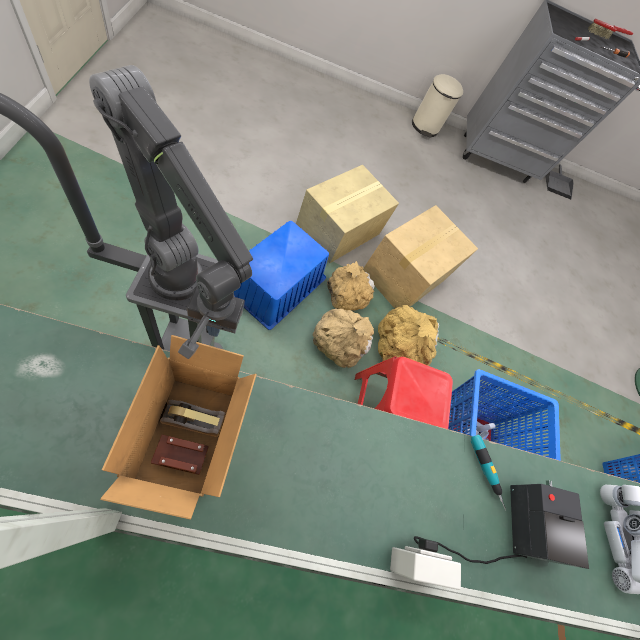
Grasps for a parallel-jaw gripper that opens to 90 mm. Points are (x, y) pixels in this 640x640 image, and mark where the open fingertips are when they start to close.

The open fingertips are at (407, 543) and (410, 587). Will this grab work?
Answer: No

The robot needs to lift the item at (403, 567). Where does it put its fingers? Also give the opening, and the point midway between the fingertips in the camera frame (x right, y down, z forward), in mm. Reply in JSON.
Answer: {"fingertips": [[430, 587], [431, 546]], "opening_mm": 83, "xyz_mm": [264, 588, 884]}

